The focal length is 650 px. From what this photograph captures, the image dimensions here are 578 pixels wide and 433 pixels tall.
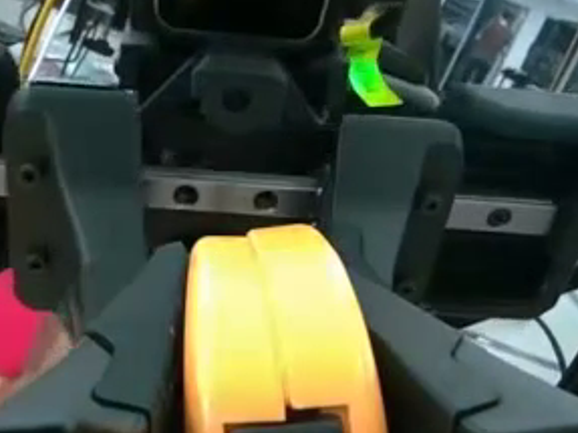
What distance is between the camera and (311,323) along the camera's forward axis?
0.243 feet

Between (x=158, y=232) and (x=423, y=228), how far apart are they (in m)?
0.06

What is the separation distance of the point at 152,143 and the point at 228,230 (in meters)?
0.03

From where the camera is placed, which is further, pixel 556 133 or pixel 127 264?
pixel 556 133

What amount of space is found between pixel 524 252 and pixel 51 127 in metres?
0.12

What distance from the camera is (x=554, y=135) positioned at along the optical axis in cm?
16.0

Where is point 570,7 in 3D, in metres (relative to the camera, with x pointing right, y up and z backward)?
(1.894, 1.426, -4.590)

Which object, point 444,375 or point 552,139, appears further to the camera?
point 552,139

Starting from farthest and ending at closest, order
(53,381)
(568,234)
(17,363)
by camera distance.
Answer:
(17,363)
(568,234)
(53,381)

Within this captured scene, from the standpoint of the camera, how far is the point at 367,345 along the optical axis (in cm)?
7.7

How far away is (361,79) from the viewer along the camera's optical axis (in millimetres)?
193

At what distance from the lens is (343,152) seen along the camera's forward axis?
0.457ft

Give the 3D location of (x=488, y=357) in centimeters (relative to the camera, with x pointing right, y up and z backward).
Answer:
(2.1, -1.5, -7.5)

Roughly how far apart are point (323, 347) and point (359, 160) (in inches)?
2.87

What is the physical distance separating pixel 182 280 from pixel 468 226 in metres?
0.10

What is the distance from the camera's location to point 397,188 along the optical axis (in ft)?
0.46

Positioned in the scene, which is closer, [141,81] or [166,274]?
[166,274]

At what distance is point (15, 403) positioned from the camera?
5.9 cm

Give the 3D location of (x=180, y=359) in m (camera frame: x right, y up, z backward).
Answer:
(-0.013, -0.017, -0.076)

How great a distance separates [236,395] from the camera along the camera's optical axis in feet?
0.22

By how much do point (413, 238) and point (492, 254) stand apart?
39 mm

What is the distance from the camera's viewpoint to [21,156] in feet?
0.44

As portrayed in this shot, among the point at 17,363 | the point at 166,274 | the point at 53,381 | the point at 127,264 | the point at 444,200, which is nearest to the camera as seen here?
the point at 53,381
